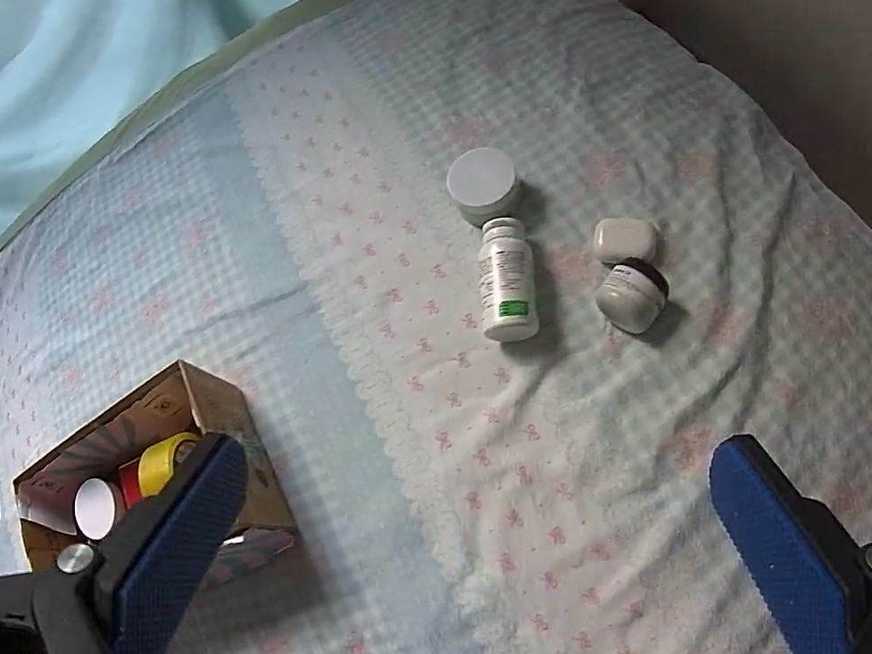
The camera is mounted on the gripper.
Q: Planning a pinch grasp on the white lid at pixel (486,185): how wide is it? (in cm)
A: Approximately 7 centimeters.
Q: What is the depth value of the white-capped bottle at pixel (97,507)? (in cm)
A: 45 centimeters, roughly.
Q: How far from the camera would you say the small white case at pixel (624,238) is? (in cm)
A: It's roughly 49 centimeters from the lens.
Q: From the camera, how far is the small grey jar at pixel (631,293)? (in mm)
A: Roughly 439 millimeters.
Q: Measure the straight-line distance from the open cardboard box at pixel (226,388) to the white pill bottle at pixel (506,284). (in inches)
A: Approximately 12 inches.
